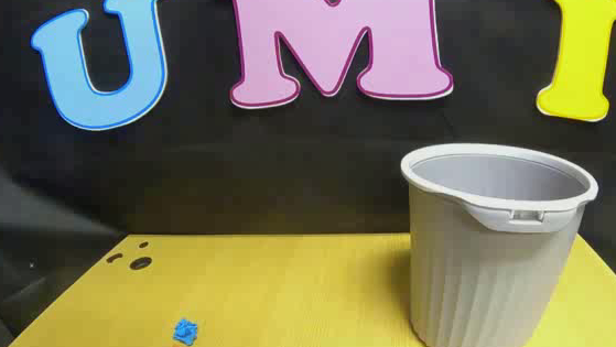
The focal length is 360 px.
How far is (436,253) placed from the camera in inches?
13.23

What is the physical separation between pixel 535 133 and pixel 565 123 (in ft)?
0.233

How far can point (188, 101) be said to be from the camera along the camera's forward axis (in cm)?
59.9

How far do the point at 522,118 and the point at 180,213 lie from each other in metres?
0.727

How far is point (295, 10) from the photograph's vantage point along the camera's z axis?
0.500 m

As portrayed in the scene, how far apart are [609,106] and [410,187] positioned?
511 mm

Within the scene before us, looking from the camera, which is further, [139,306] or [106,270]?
[106,270]

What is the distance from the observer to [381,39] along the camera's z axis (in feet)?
1.687

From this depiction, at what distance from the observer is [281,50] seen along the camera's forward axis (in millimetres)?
539

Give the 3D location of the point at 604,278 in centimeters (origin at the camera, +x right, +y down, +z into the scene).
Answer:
(53.8, 18.5, 44.4)

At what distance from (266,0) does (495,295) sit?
1.803 ft

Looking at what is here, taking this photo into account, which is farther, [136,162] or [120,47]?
[136,162]

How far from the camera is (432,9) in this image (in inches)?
18.79

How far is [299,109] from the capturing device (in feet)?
1.939

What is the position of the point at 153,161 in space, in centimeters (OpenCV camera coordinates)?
(-31.3, -3.8, 67.3)

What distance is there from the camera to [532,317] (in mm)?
309

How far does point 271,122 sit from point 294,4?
0.233m

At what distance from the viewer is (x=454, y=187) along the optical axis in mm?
458

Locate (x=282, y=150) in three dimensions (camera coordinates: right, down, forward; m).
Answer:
(-0.045, -0.048, 0.635)

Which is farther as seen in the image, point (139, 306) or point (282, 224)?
point (282, 224)

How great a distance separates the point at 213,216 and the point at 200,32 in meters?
0.429
